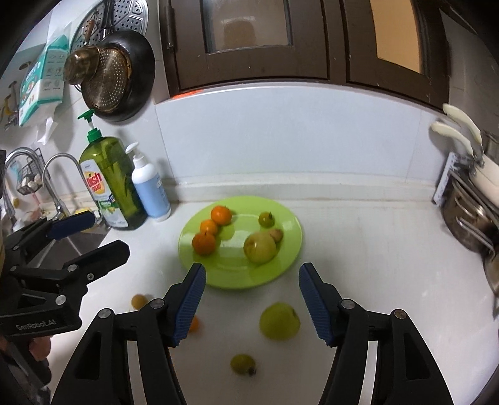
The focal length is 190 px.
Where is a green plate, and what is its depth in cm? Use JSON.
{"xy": [229, 270], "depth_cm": 29.1}
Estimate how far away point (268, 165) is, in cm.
39.9
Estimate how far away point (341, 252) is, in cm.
30.3
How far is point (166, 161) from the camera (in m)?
0.41
